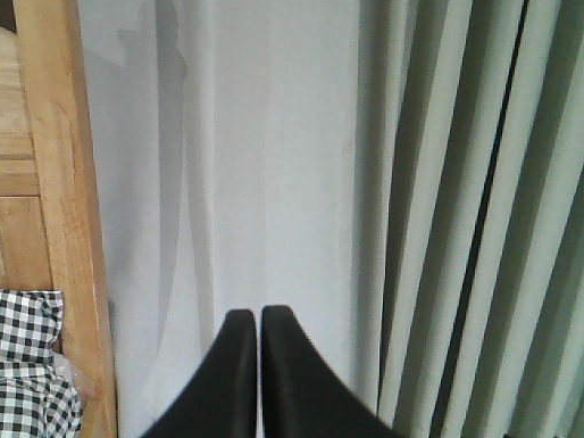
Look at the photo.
The spot at pixel (431, 230) is at a depth of 110 centimeters.
Taking depth into account, the spot at pixel (176, 360) and the spot at pixel (9, 335) are 33 centimeters apart.
The spot at pixel (201, 66) appears at a camera distance of 80 centimeters.
